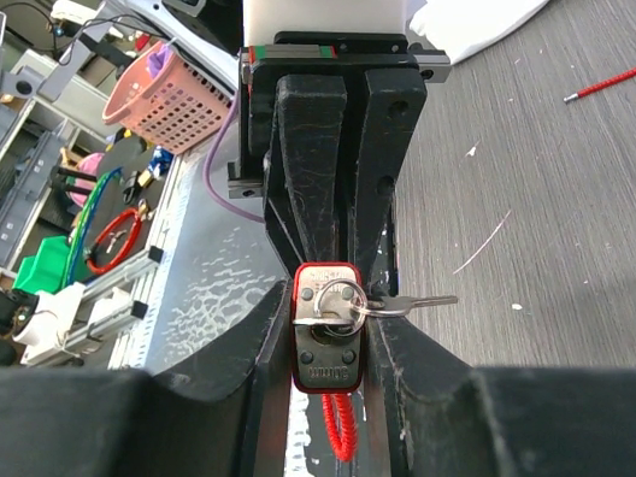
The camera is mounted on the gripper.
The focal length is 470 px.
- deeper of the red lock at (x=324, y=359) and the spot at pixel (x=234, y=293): The spot at pixel (x=234, y=293).
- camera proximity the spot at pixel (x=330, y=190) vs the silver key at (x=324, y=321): The silver key at (x=324, y=321).
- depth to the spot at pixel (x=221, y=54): 82.0 centimeters.
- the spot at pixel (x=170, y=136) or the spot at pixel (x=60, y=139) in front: The spot at pixel (x=170, y=136).
